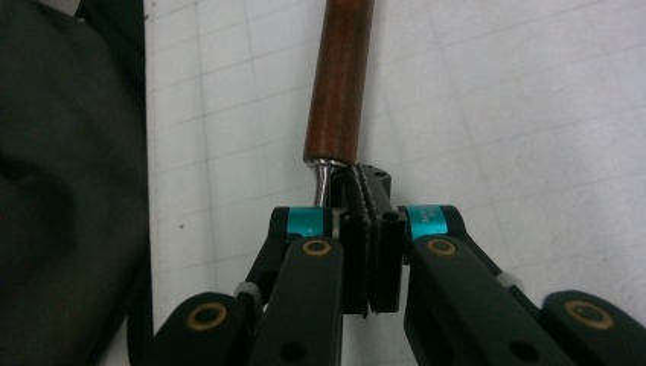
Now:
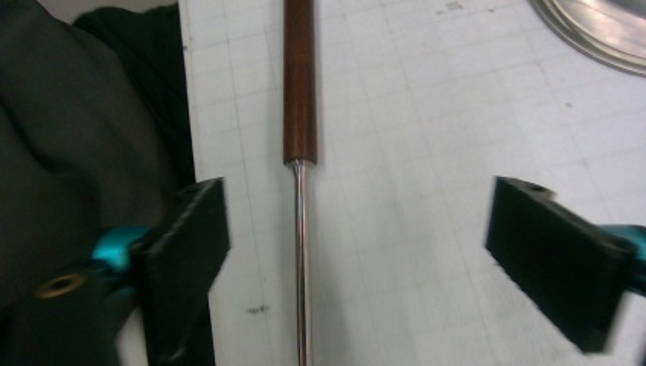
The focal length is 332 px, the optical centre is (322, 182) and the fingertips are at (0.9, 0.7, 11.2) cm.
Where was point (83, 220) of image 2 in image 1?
[49, 231]
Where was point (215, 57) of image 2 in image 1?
[179, 24]
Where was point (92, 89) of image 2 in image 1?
[70, 80]
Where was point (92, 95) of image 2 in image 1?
[70, 87]
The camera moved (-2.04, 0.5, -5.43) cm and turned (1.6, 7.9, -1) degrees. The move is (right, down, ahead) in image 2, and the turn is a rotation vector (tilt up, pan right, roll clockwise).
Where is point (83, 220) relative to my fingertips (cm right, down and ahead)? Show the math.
Match in image 1: (49, 231)
Lens distortion: small
With the camera's turn undone = (49, 231) rotated by (-1.6, -7.9, 1) degrees = (-41, 242)
Parallax in x = -41 − 83 = -124 px
Pixels from centre = -41 − 322 = -363 px
Depth = (focal length × move right − pixels from centre × move ahead) / parallax = (332 × (-2.04) − (-363) × (-5.43)) / (-124) = (-677.28 − 1971.09) / (-124) = -2648.37 / (-124) = 21.4 cm
Right of the camera ≈ -15.6 cm
Down from the camera ≈ 2.5 cm
Offset = (right, down, depth) − fingertips = (-15.6, 2.5, 21.4) − (0.9, 0.7, 11.2) = (-16.5, 1.8, 10.2) cm
Is that point where the fingertips would close? no
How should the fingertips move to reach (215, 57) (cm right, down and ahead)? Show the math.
Match in image 1: (179, 24)
Lens distortion: small
With the camera's turn undone = (179, 24) rotated by (-1.6, -7.9, 1) degrees = (126, 21)
Parallax in x = 126 − 215 = -89 px
Pixels from centre = 126 − 322 = -196 px
Depth = (focal length × move right − pixels from centre × move ahead) / parallax = (332 × (-2.04) − (-196) × (-5.43)) / (-89) = (-677.28 − 1064.28) / (-89) = -1741.56 / (-89) = 19.6 cm
Right of the camera = (x − centre x) × depth / focal length = (215 − 322) × 19.6 / 332 = -6.3 cm
Down from the camera = (y − centre y) × depth / focal length = (57 − 182) × 19.6 / 332 = -7.4 cm
Offset = (right, down, depth) − fingertips = (-6.3, -7.4, 19.6) − (0.9, 0.7, 11.2) = (-7.2, -8.1, 8.4) cm
Is that point where the fingertips would close? no
